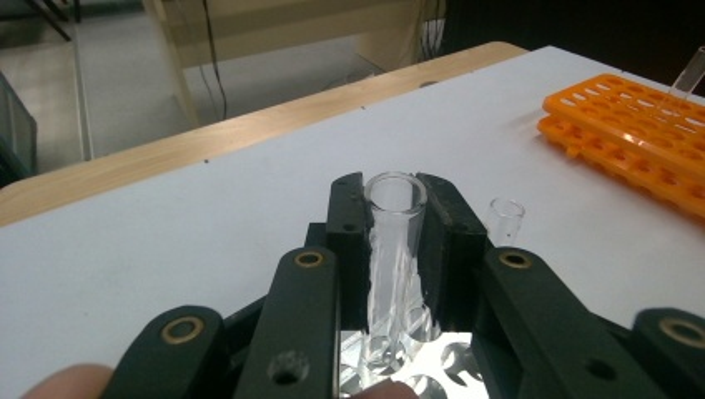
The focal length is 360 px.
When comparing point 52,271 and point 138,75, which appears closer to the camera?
point 52,271

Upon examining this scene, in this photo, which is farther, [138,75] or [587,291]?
[138,75]

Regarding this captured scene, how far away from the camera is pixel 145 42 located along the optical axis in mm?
2572

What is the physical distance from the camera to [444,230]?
7.9cm

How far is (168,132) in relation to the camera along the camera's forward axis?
1.675 metres

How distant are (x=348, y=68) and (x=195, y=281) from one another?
6.672 ft

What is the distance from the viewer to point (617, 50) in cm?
103.0

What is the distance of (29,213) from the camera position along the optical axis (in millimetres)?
344

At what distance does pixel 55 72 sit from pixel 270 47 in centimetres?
160.8

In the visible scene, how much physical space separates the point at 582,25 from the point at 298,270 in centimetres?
136.5

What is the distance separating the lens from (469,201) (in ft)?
1.082

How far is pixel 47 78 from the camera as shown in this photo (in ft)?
6.936

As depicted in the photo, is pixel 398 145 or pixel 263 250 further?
pixel 398 145

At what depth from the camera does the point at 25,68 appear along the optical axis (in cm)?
221.9

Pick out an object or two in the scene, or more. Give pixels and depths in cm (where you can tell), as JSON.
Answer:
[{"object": "clear glass test tube", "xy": [396, 231]}, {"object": "shiny metal rack", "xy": [399, 366]}, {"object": "orange rack", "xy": [632, 117], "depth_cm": 35.1}]

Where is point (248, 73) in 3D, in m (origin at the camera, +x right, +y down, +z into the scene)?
(-0.596, -0.723, 2.067)

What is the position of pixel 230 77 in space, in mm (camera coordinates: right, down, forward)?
(-692, -696, 2041)

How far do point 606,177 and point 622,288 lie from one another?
0.139m
